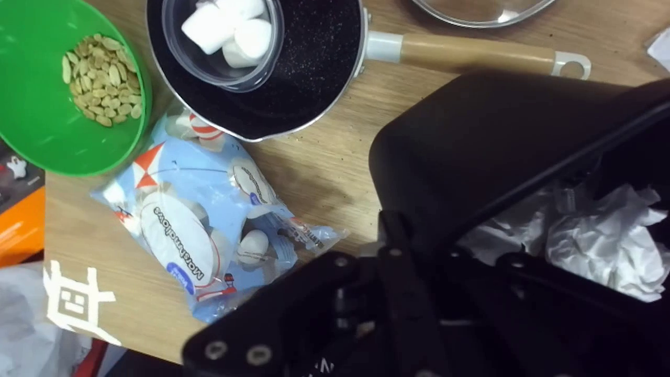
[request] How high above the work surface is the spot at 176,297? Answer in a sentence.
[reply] It's 0 inches up.
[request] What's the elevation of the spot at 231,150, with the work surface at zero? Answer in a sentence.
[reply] It's 1 inch up.
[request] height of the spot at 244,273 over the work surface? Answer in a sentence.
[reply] Its height is 3 inches.
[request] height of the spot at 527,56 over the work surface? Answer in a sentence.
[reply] Its height is 4 inches.
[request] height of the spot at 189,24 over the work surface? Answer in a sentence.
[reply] It's 3 inches up.
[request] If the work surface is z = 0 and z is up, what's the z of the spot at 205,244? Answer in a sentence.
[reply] It's 3 inches up.
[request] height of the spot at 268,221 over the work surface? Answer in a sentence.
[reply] It's 1 inch up.
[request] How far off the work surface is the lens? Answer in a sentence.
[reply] It's 15 inches up.
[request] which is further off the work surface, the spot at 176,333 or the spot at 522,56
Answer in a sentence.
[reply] It's the spot at 522,56.
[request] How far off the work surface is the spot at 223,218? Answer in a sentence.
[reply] It's 3 inches up.
